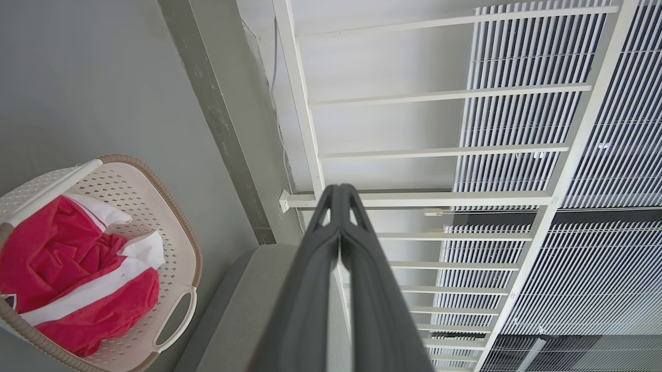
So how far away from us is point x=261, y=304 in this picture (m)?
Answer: Approx. 0.607 meters.
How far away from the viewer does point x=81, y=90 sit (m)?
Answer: Approx. 0.398 meters.
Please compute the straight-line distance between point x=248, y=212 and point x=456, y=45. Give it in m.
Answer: Approx. 0.903 meters.
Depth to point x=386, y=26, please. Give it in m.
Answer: Approx. 0.646 meters.
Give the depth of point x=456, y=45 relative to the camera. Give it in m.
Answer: Approx. 0.840 meters.
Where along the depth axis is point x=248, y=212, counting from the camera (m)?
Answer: Approx. 0.908 meters.
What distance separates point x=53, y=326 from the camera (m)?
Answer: Approx. 0.297 meters.
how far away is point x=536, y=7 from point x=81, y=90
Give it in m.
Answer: Approx. 0.983 meters.
